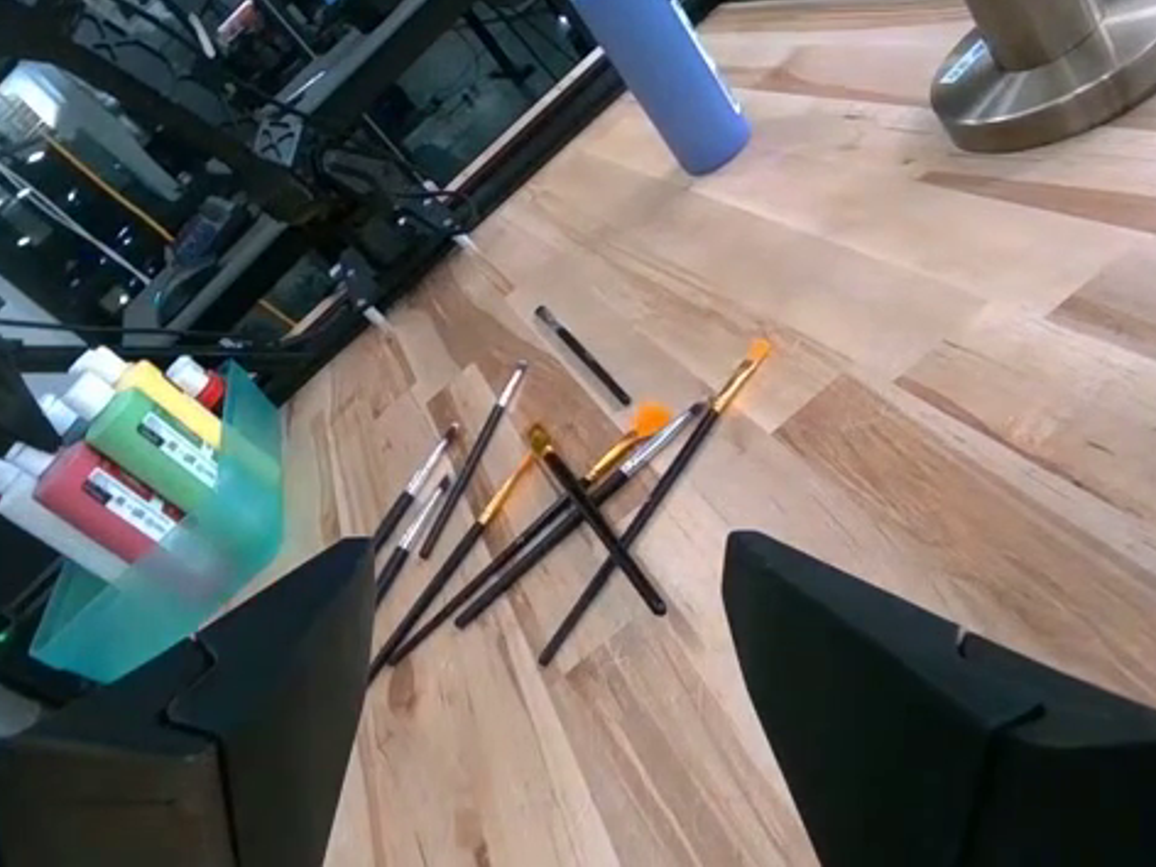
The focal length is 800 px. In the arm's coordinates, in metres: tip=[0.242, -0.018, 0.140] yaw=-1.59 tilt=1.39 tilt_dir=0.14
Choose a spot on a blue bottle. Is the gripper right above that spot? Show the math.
Blue bottle: at (628, 20)
Going straight down, the gripper lands: below the image
Error right in the image ≈ 0.060 m
Error up in the image ≈ 0.419 m
Image right, in the arm's axes = (cos(yaw), sin(yaw)) = (cos(-1.59), sin(-1.59)) = (-0.019, -1.000)
Image up, in the arm's axes = (-sin(yaw), cos(yaw)) = (1.000, -0.019)
Move = error right * image right + error up * image up = 0.060 * (-0.019, -1.000) + 0.419 * (1.000, -0.019) = (0.418, -0.068) m
New position = tip + move = (0.242, -0.018) + (0.418, -0.068) = (0.660, -0.086) m
Length of the move = sqrt(0.418^2 + (-0.068)^2) = 0.423 m
Lined up (within 0.02 m)? 0.423 >= 0.02, so no
